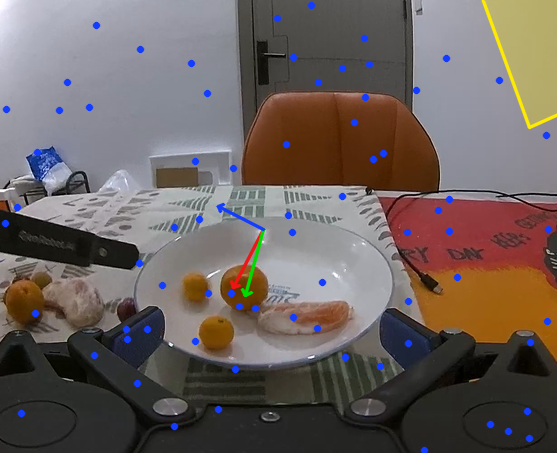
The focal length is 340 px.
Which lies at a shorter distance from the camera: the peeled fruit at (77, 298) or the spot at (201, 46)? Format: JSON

{"value": "peeled fruit at (77, 298)"}

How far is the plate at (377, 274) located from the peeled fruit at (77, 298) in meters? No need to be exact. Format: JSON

{"value_m": 0.3}

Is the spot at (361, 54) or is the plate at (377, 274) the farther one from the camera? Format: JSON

{"value": "spot at (361, 54)"}

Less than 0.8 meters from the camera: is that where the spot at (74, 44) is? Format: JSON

{"value": false}

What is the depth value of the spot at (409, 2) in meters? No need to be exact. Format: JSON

{"value_m": 1.4}

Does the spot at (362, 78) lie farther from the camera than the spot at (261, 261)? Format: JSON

{"value": true}

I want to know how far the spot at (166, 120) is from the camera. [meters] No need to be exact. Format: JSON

{"value_m": 1.7}

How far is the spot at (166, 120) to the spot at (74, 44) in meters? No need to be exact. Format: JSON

{"value_m": 0.8}

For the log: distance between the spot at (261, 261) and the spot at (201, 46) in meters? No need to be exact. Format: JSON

{"value_m": 1.6}

